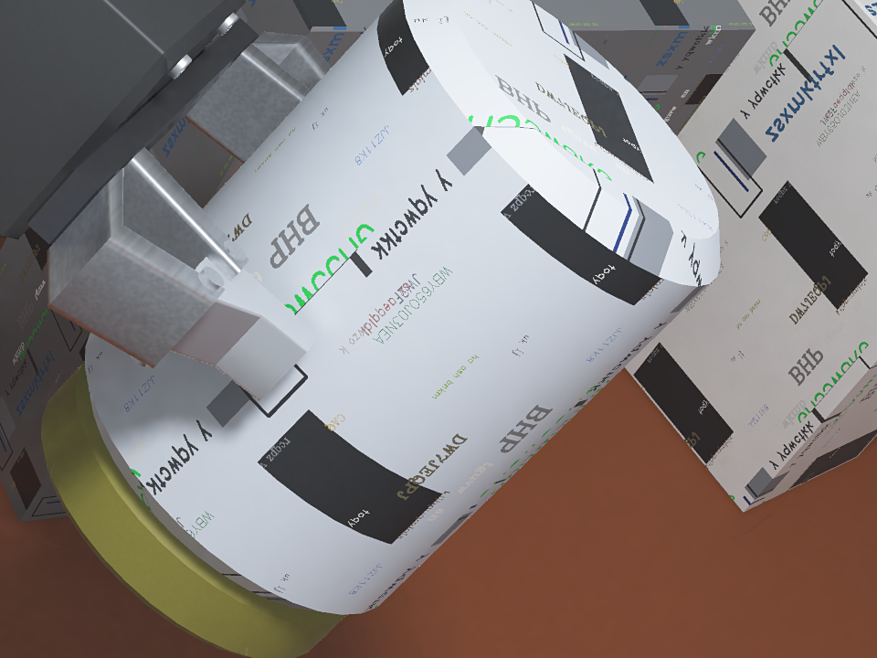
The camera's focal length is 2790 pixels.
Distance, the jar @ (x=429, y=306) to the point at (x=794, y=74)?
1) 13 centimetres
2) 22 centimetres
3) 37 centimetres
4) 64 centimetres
3
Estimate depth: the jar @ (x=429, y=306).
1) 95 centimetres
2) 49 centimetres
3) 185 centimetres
2
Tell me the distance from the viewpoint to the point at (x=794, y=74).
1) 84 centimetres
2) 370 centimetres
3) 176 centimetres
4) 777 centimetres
1
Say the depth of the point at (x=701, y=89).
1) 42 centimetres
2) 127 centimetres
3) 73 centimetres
3
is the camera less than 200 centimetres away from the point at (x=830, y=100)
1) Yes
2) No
1
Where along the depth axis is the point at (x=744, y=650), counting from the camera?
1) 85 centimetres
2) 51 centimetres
1
